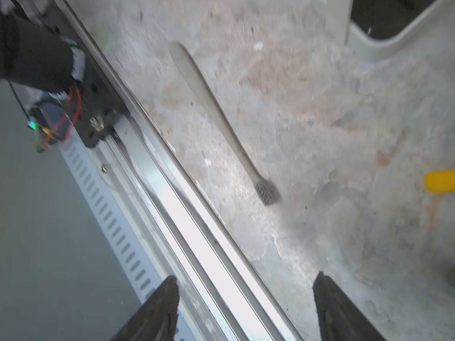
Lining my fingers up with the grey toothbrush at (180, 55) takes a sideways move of 7.5 centimetres to the left.
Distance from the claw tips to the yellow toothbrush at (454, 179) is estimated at 14.5 centimetres.
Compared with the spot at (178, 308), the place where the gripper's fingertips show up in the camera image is higher.
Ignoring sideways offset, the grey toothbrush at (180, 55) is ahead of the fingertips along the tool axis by 19.2 centimetres.
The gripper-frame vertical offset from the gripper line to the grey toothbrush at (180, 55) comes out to 8.6 centimetres up.
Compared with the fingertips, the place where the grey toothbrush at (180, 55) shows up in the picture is higher.
